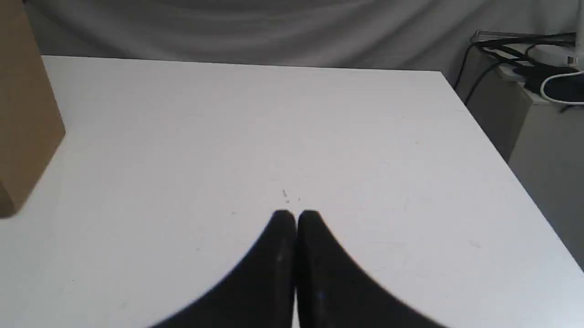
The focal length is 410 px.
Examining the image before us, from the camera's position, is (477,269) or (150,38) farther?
(150,38)

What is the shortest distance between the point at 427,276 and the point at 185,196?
0.721 feet

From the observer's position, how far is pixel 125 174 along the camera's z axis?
0.408 meters

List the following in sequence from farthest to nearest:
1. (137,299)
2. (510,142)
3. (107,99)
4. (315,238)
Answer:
(510,142)
(107,99)
(137,299)
(315,238)

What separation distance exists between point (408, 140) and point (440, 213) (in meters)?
0.120

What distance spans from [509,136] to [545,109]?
0.090 m

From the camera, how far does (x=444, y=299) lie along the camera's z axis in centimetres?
30.5

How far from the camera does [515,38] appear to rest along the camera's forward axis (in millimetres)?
1025

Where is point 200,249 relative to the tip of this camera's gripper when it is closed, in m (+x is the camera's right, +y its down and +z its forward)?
(-0.076, 0.059, 0.213)

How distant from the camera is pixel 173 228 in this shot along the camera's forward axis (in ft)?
1.156

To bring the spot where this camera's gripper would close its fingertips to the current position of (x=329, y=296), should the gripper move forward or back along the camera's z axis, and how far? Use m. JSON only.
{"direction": "back", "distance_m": 0.049}

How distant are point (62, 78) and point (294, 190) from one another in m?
0.393

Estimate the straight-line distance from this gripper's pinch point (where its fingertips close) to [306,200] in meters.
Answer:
0.270

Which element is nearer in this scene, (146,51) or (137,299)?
(137,299)

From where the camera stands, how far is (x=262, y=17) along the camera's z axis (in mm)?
1081

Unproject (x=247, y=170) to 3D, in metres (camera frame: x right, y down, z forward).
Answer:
(-0.049, 0.032, 0.423)

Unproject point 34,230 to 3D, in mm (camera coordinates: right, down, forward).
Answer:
(-213, 75, 342)

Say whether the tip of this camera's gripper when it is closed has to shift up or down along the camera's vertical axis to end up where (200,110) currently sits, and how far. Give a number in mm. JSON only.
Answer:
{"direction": "up", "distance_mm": 66}

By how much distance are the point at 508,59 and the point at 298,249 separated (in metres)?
0.989

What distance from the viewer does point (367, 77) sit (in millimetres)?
634

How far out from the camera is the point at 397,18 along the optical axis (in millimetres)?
1080

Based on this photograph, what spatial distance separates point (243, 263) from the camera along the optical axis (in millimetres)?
85

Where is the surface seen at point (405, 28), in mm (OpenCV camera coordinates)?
(289, -291, 1097)

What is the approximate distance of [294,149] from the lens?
1.502 feet

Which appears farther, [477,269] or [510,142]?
[510,142]

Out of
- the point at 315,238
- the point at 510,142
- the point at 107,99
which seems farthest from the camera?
the point at 510,142

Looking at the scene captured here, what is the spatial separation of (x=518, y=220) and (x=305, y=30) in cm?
82.9
